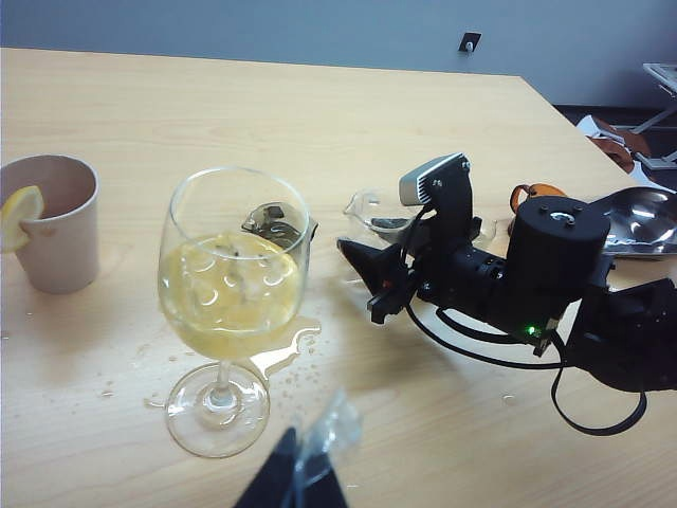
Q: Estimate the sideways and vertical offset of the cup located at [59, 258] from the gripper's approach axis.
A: You'd move 21.1 centimeters to the left and 10.0 centimeters down.
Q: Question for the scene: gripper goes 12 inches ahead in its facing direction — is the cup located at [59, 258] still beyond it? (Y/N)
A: N
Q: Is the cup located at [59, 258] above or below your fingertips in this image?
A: In the image, the cup located at [59, 258] is above the fingertips.
